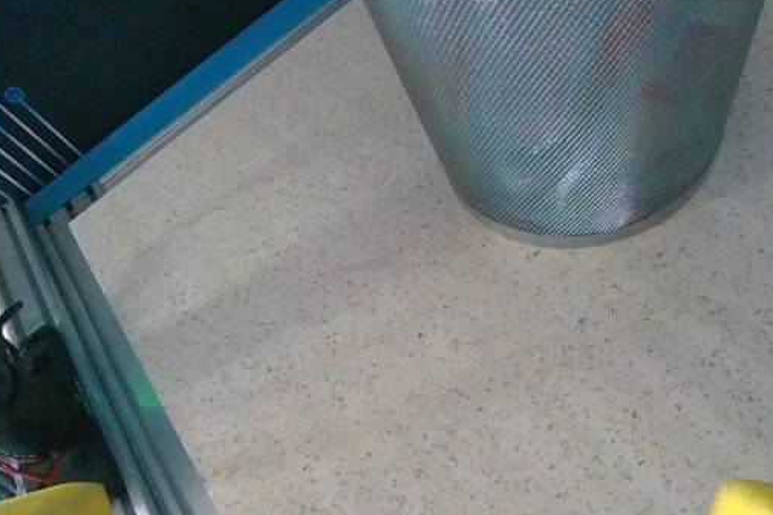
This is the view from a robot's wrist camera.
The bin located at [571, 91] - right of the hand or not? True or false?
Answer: true
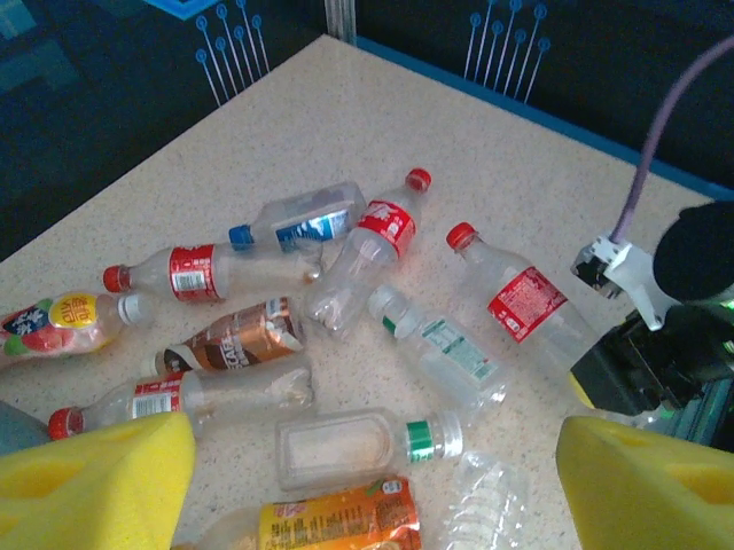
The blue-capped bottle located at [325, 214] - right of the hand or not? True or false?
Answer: false
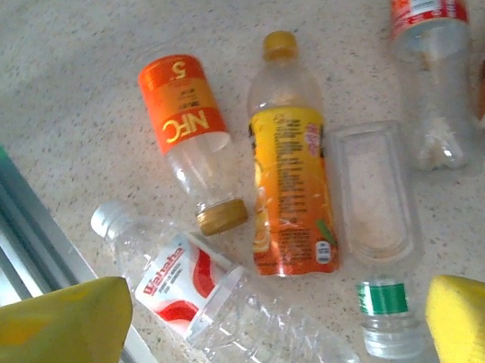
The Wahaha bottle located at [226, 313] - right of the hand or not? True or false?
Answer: false
